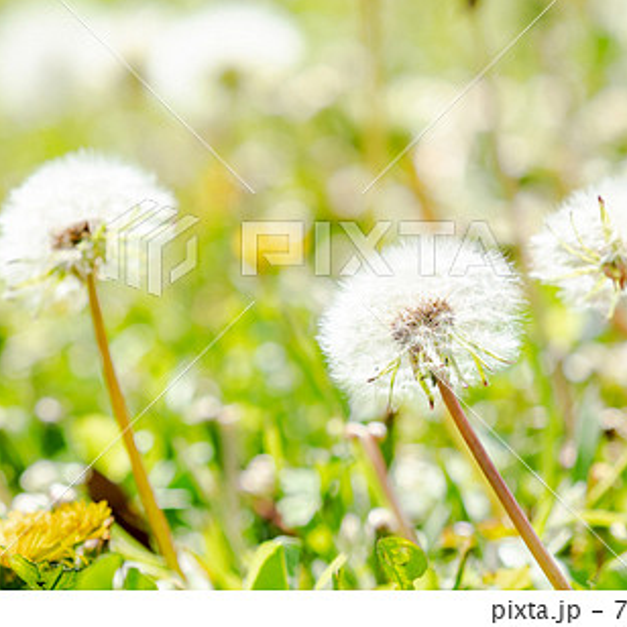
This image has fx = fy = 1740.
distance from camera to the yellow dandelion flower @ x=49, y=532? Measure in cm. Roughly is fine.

40 centimeters

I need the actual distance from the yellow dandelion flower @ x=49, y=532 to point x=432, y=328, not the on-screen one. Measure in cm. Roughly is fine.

10 centimeters

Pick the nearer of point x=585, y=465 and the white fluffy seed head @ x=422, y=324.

The white fluffy seed head @ x=422, y=324

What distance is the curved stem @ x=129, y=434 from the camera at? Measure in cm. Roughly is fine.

41 centimeters

